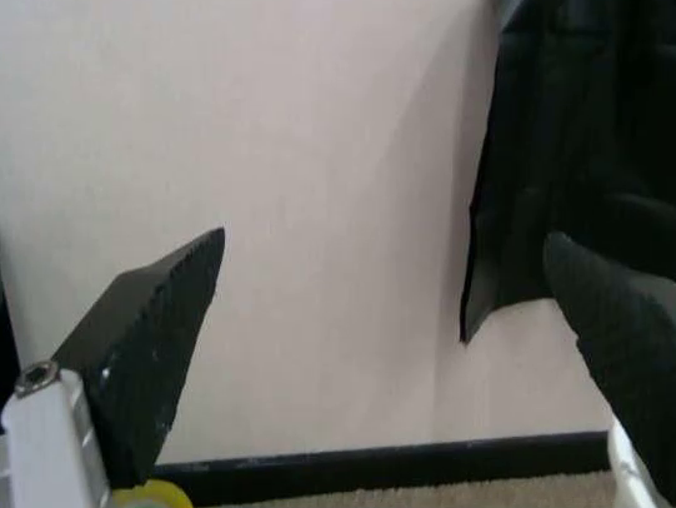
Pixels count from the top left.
Can you tell how far pixel x=645, y=262 is from the camera in centimetres? approx. 44.2 cm
From where the camera stands, is pixel x=366, y=320 or pixel x=304, y=51 closer? pixel x=304, y=51
Is it pixel x=409, y=317 or pixel x=374, y=498 that's closer to the camera? pixel x=409, y=317
Along the viewing direction, how far away is pixel x=406, y=51 in centimetres? approx. 39.8 cm
What distance is there between pixel x=304, y=51 and pixel x=409, y=317 in centimetres? approx. 25.4 cm
How far away from the viewer does pixel x=357, y=170 sit in centimetres? approx. 42.6 cm
